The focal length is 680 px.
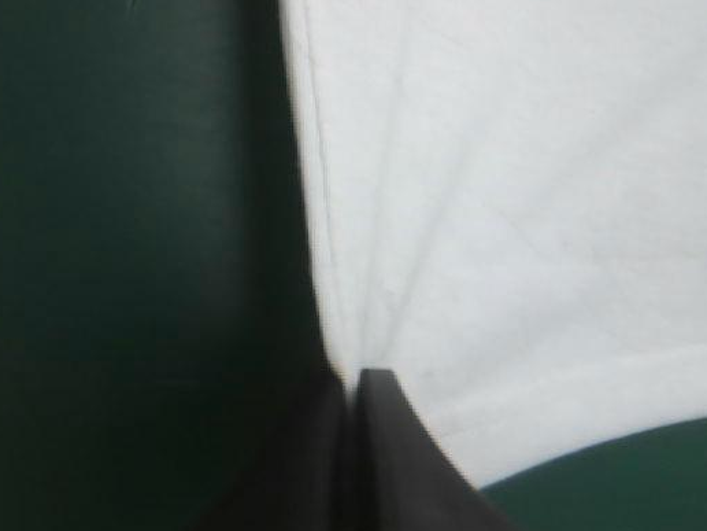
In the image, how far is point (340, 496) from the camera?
10.6cm

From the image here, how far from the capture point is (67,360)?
0.535ft

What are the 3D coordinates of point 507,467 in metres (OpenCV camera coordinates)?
(0.042, 0.056, 0.191)

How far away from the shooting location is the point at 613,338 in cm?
20.1

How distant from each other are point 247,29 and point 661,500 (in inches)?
7.11

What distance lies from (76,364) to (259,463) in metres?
0.095

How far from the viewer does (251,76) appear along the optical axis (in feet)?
0.567

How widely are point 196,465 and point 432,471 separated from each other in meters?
0.103

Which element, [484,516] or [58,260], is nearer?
[484,516]

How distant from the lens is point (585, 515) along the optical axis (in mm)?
202

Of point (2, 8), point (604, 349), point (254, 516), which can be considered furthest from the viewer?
point (604, 349)

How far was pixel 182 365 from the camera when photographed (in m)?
0.170

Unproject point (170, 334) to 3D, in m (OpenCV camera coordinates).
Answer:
(-0.045, 0.017, 0.169)

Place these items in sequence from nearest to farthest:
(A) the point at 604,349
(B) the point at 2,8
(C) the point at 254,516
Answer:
1. (C) the point at 254,516
2. (B) the point at 2,8
3. (A) the point at 604,349

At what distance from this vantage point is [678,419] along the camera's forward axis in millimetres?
206

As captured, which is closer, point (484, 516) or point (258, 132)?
point (484, 516)

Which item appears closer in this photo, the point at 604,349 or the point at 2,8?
the point at 2,8

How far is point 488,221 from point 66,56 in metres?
0.115

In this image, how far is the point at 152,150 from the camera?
0.549ft

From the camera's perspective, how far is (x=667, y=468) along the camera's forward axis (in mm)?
209

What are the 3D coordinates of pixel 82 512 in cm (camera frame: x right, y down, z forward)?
(-6.4, 5.9, 16.5)

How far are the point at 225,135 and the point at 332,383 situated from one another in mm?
87

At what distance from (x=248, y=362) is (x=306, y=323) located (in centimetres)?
1.8
